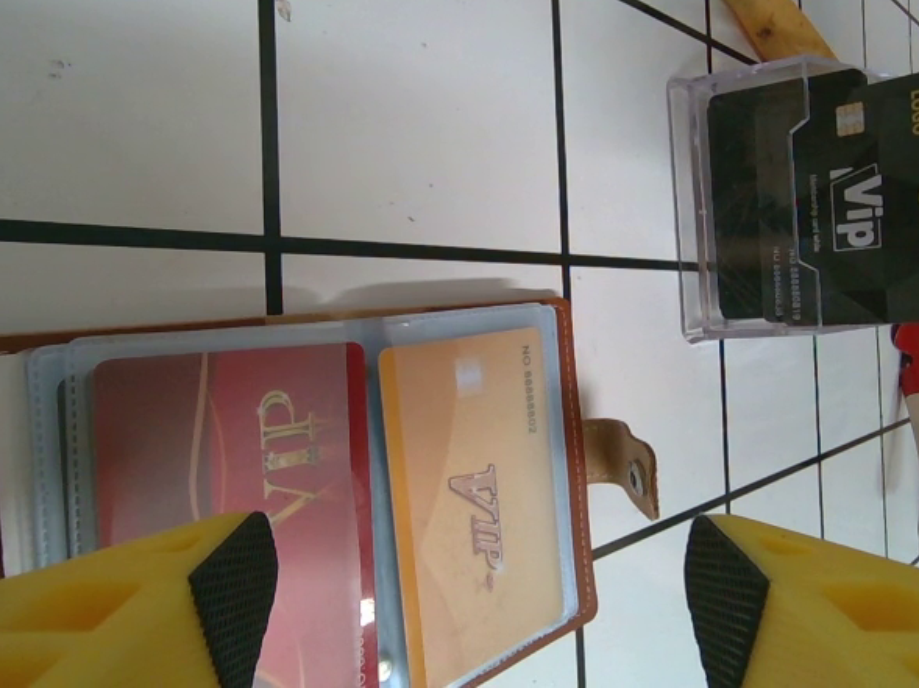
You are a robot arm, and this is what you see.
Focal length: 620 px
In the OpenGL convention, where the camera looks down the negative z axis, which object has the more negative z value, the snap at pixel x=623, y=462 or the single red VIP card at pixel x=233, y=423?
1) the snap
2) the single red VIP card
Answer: 1) the snap
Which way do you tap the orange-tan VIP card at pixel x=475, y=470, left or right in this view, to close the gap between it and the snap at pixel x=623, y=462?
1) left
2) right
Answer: 2) right
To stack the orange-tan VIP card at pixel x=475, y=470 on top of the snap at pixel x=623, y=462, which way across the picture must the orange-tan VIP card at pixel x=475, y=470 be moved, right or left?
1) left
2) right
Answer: 2) right
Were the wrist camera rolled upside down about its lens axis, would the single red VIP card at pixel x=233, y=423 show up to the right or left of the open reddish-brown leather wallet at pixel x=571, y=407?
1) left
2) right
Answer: 2) right
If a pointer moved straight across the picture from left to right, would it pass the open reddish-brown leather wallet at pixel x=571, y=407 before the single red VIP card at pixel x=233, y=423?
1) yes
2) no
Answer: 2) no
